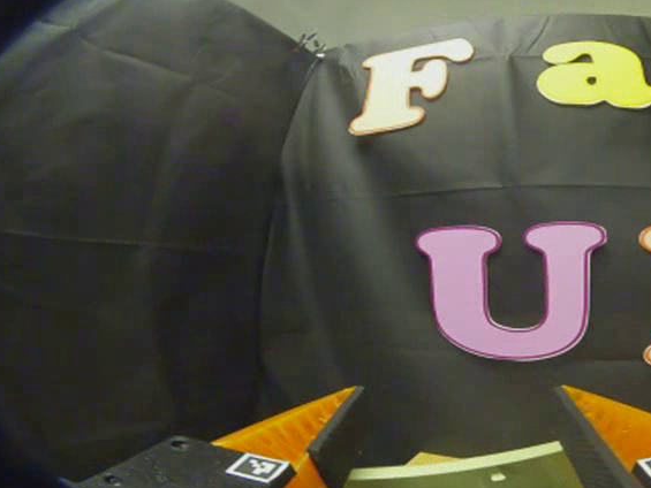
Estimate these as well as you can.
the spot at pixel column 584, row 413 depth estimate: 9.0 cm.
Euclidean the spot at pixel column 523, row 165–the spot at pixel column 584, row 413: 56.2 cm.
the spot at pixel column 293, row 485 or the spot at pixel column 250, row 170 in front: The spot at pixel column 293, row 485.
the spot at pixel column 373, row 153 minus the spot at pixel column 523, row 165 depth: 18.3 cm.
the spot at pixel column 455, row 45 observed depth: 67.1 cm.
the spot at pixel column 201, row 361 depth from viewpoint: 64.5 cm.
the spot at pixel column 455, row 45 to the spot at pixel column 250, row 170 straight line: 54.8 cm.
